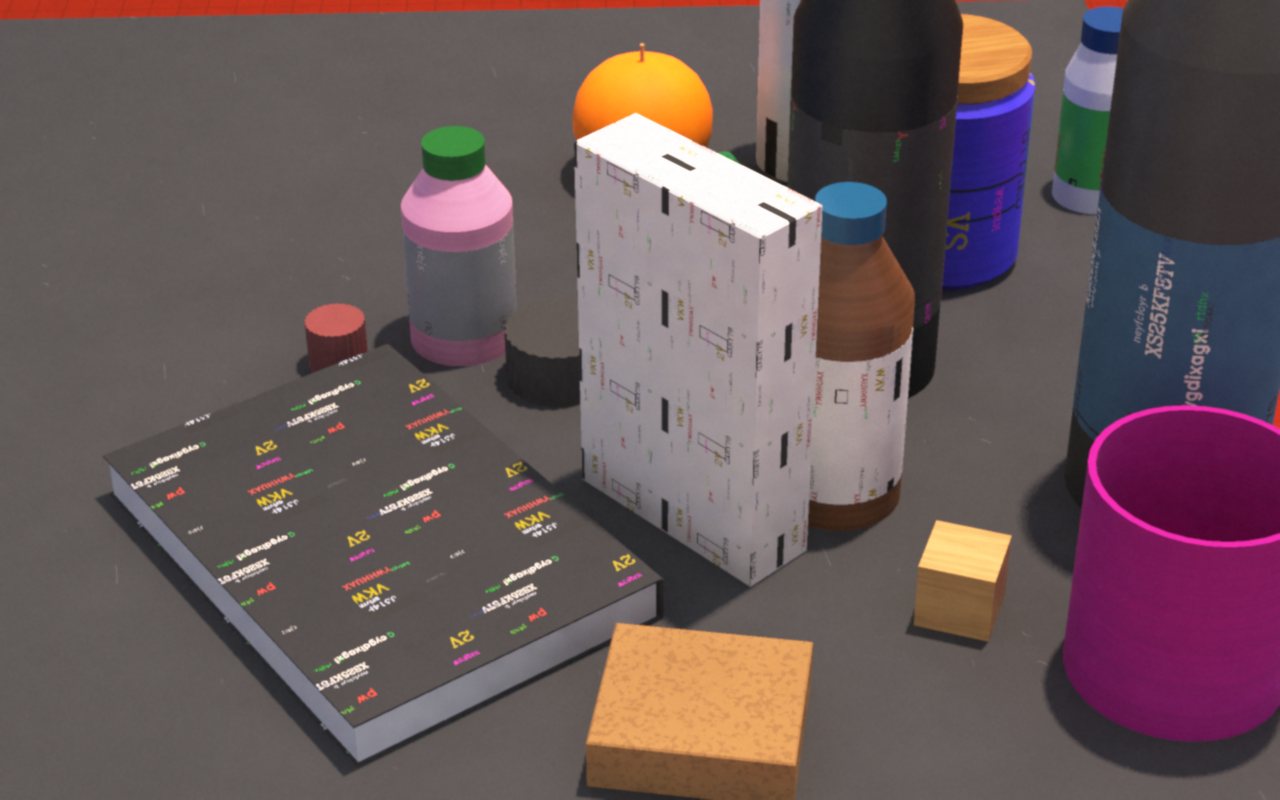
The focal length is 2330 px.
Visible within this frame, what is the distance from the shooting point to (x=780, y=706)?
3.001 ft

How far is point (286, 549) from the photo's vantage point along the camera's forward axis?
1.00 meters

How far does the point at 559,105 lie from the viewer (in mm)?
1371

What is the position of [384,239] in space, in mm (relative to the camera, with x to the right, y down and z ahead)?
(-137, -86, 1249)

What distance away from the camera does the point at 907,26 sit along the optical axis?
101.1 cm

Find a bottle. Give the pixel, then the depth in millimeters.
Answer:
(858, 364), 991 millimeters

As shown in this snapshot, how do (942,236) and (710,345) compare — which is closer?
(710,345)

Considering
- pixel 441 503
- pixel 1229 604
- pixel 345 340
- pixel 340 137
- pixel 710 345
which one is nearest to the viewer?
pixel 1229 604

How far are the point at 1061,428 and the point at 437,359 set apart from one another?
1.003ft

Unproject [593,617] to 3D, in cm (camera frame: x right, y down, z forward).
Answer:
(-1.9, 9.1, 97.0)

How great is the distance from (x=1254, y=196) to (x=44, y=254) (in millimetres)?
641

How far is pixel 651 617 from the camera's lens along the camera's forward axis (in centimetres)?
99.3

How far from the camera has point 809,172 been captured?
1.06 meters

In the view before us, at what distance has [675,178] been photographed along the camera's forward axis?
0.94 m

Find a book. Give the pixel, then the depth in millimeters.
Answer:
(381, 549), 999 millimeters

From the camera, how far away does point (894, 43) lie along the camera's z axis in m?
1.01

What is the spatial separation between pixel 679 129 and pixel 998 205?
0.598 ft

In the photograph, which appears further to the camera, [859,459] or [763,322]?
[859,459]

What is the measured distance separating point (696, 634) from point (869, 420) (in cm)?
13.0
